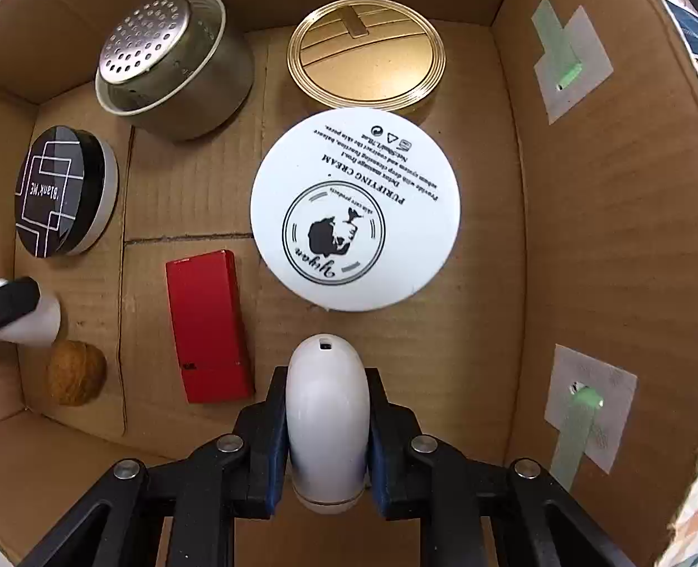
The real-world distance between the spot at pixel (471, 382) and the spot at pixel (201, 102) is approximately six inches.
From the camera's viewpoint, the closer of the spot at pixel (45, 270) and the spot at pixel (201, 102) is the spot at pixel (201, 102).
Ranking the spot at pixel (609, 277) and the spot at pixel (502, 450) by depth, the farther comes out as the spot at pixel (502, 450).
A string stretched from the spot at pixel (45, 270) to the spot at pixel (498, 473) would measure ten inches.
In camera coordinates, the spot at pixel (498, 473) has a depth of three inches.
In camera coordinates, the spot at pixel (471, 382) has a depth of five inches.
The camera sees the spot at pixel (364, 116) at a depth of four inches.
